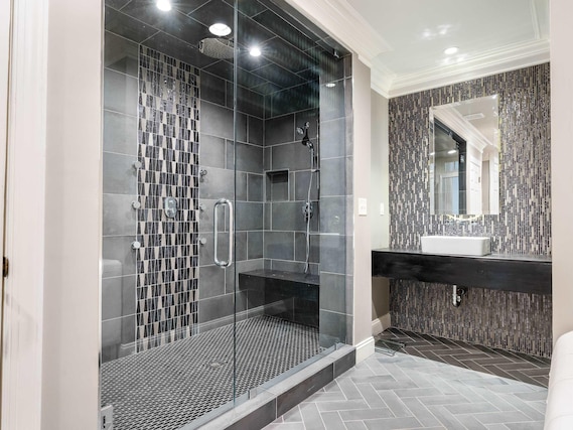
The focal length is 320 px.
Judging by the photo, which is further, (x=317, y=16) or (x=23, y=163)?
(x=317, y=16)

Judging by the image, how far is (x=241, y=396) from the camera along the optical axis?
1.92 meters

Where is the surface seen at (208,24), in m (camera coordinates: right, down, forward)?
(-0.61, -1.51, 2.57)

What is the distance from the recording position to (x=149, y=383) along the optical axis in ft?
7.13

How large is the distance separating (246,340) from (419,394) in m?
1.46

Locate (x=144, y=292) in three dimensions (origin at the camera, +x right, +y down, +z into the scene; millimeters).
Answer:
(-1122, 613, 2566)

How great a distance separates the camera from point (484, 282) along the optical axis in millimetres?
2591

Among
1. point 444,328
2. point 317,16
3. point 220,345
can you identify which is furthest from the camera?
point 444,328

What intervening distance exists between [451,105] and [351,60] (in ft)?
4.19

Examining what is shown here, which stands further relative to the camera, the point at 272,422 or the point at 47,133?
the point at 272,422

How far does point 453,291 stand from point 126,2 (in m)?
3.58

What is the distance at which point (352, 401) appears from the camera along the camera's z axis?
6.94ft

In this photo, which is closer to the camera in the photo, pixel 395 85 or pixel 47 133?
pixel 47 133

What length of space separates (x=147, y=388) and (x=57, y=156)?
5.49ft

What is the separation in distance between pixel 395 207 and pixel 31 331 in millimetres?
3261

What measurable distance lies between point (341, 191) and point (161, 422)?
2.01 m

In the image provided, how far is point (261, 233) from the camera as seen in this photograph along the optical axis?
368cm

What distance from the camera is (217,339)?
279 cm

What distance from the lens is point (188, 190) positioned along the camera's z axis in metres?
3.00

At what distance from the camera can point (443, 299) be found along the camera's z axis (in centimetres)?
327

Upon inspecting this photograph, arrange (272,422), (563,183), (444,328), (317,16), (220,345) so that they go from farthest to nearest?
(444,328)
(220,345)
(317,16)
(272,422)
(563,183)

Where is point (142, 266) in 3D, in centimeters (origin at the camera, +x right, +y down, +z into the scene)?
(-114, 41, 256)

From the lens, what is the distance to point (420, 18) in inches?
98.0
